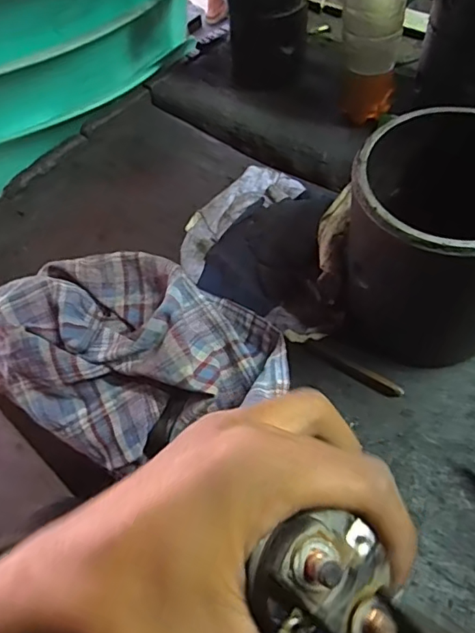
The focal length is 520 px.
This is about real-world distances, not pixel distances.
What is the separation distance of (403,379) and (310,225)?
5.36 inches

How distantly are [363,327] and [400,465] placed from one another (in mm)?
91

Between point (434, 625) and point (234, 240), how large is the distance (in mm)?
316

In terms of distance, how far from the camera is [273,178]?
0.457 m

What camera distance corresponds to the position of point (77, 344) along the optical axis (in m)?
0.356

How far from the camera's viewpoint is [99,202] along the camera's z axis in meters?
0.468

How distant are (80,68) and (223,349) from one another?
1.188 ft

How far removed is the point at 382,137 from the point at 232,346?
16.9 centimetres

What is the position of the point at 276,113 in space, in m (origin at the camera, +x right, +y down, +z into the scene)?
(0.039, -0.204, 0.507)

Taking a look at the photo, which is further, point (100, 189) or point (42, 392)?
point (100, 189)

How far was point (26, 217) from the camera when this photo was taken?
46.2 cm

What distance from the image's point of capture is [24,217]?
0.461 m

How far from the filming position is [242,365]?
363mm

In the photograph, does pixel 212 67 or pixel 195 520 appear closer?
pixel 195 520

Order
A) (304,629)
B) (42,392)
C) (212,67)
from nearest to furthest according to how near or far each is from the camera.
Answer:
(304,629) < (42,392) < (212,67)

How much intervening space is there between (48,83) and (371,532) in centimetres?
52.0

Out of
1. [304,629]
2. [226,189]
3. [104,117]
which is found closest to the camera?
[304,629]

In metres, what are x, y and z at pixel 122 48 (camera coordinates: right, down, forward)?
(-0.123, -0.290, 0.556)

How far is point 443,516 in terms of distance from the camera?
0.300 meters

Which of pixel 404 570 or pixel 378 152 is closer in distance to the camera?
pixel 404 570

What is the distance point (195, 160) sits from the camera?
482 millimetres

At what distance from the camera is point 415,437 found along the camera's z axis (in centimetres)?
32.8

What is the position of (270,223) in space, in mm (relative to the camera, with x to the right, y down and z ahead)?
(28, -77, 418)
